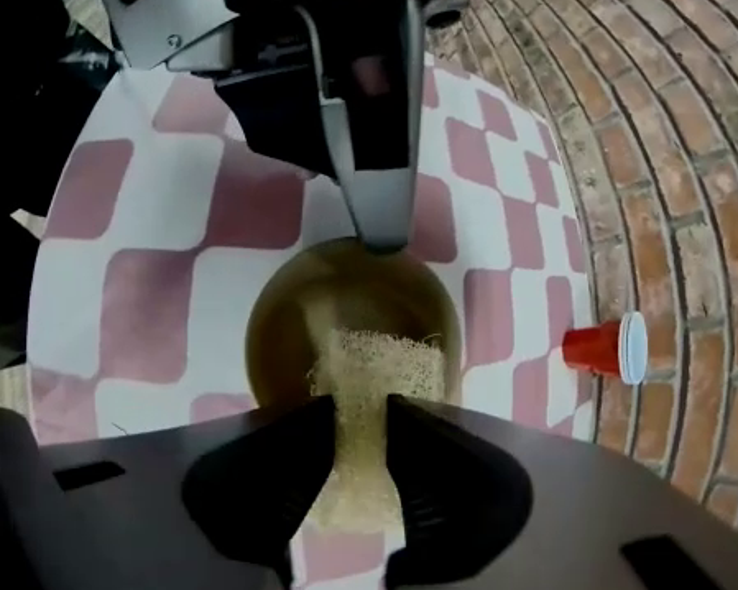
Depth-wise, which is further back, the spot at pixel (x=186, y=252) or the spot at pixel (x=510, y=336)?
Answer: the spot at pixel (x=510, y=336)
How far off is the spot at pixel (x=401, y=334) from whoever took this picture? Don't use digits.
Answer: fourteen centimetres
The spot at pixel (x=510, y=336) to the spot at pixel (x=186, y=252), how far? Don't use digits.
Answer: twenty-nine centimetres
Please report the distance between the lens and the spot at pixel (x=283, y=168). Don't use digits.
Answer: seventeen centimetres
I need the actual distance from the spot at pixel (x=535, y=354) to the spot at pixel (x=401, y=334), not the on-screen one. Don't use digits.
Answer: twenty centimetres
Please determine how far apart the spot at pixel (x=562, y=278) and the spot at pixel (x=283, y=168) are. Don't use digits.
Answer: thirty-five centimetres
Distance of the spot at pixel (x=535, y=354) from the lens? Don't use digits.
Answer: twenty-five centimetres
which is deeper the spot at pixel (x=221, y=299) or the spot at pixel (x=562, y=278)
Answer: the spot at pixel (x=562, y=278)
